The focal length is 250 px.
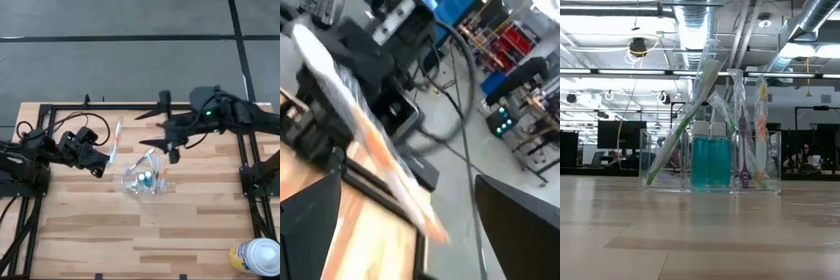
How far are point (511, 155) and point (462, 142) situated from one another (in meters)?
1.606

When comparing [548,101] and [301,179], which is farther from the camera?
[548,101]

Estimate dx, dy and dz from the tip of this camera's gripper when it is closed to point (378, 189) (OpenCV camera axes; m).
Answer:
(-0.119, 0.127, 0.624)

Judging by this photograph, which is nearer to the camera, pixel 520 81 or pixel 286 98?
pixel 286 98

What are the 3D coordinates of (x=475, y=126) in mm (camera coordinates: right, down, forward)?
(980, -246, 4738)

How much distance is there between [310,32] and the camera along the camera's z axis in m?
0.142

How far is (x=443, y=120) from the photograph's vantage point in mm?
3936

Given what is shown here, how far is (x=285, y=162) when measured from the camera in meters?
0.580

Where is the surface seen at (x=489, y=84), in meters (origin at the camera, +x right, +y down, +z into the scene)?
(1.601, -1.306, 6.197)

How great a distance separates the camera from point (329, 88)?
0.498ft

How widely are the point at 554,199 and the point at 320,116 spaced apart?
5.500 meters

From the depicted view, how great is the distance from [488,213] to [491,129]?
17.311ft

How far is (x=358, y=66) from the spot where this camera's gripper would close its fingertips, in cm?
11.9

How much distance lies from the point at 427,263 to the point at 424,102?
3.285m

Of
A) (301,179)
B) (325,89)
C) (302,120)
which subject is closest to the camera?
(325,89)

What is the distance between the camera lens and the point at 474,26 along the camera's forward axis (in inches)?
228.36

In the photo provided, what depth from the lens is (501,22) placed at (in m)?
5.706

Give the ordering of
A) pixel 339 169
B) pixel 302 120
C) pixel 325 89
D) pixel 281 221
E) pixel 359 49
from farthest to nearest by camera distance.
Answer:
pixel 339 169, pixel 302 120, pixel 359 49, pixel 325 89, pixel 281 221

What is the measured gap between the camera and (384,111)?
0.253 m

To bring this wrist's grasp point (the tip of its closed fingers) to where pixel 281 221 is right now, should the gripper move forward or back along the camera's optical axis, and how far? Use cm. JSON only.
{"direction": "back", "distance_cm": 4.9}

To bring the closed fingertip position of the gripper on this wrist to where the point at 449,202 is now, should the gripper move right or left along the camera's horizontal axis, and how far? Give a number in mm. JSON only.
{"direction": "right", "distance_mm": 304}

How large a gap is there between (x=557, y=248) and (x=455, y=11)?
2.867ft

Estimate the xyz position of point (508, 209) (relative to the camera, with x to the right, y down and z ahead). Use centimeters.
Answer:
(2.8, 2.3, 8.6)

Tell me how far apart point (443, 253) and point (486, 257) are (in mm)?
605

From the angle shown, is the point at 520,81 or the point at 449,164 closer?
the point at 449,164

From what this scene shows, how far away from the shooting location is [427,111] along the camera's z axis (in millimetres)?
3719

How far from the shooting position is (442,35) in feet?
2.697
